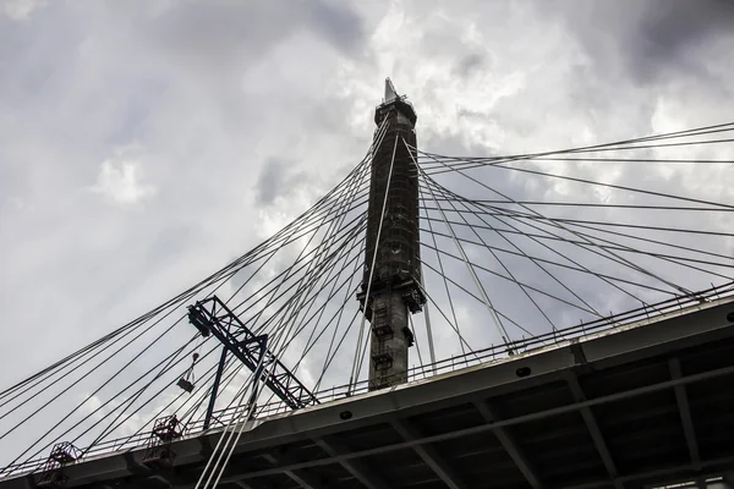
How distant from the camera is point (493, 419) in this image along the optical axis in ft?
67.1

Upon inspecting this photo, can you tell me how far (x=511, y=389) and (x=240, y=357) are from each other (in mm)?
19328

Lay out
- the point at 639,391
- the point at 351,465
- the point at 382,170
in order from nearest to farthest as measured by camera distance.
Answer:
the point at 639,391 < the point at 351,465 < the point at 382,170

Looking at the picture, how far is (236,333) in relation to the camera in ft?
114

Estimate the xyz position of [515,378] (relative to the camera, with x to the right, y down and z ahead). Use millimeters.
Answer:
(4576, 4124, 19422)

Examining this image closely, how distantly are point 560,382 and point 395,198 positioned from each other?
74.4ft

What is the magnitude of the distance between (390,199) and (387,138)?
614 cm

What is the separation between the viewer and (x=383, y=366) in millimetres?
34344

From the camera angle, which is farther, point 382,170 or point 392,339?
point 382,170

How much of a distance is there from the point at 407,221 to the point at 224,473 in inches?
808

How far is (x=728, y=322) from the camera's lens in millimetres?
17484

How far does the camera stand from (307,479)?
23.7 metres

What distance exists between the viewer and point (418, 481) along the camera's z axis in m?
24.0

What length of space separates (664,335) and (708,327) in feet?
3.80

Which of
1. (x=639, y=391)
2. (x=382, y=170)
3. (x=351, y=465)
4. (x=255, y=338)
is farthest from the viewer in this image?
(x=382, y=170)

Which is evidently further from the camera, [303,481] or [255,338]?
[255,338]

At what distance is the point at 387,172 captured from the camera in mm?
42688

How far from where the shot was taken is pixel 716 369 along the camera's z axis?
18.6 metres

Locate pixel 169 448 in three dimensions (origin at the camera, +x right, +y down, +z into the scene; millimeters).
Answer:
(-7521, 7754, 24016)

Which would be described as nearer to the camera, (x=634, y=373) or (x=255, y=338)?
(x=634, y=373)

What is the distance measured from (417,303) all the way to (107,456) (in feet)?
59.8

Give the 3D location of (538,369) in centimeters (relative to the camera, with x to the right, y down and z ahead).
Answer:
(523, 382, 1920)

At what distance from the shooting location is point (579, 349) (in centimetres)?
1894
